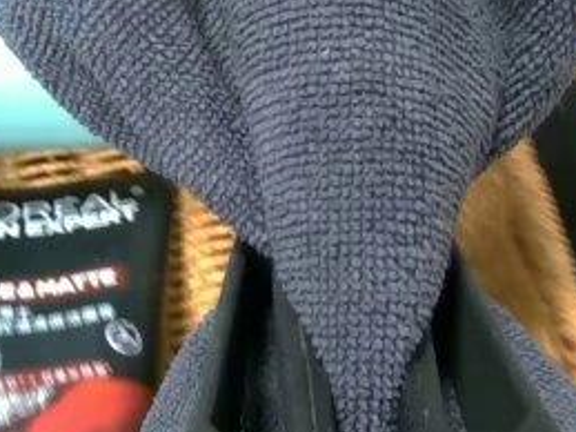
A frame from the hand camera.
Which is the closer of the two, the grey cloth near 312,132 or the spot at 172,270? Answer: The grey cloth near 312,132
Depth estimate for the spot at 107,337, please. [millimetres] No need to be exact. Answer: 187 mm
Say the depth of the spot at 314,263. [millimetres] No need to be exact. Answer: 90 mm
